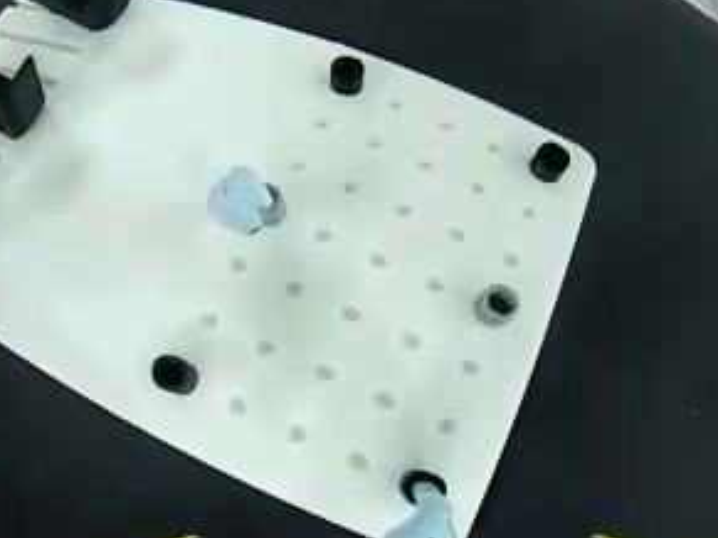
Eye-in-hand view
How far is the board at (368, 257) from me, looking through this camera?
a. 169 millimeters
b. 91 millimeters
a
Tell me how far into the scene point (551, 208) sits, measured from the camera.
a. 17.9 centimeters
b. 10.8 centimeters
a
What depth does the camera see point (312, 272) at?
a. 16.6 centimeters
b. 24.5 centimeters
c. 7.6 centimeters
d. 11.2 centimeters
a
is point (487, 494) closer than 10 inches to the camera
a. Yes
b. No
a
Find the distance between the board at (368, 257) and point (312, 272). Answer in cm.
1.9 centimeters
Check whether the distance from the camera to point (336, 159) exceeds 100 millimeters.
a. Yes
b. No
a
